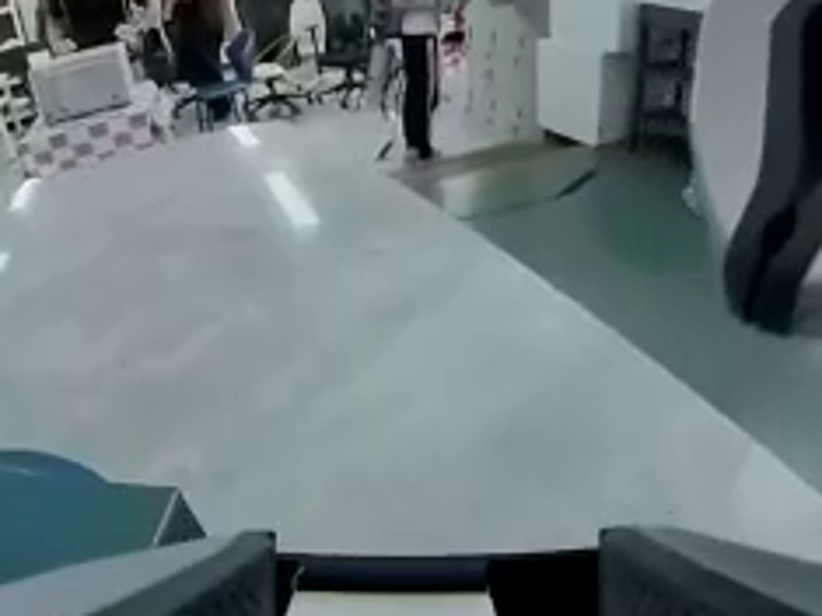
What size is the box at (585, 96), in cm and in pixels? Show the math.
Actual span ≈ 49.1 cm
Endpoints: (585, 50), (585, 141)
Span in the image = 141 - 50 = 91 px
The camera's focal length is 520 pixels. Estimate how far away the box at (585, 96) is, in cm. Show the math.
Distance from the camera = focal length · actual span / span in the image = 520 · 49.1 / 91 = 280.6 cm
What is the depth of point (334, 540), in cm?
23.6
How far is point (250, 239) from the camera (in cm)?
49.4
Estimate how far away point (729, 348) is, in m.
1.53
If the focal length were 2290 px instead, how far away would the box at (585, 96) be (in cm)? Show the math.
Distance from the camera = focal length · actual span / span in the image = 2290 · 49.1 / 91 = 1235.6 cm
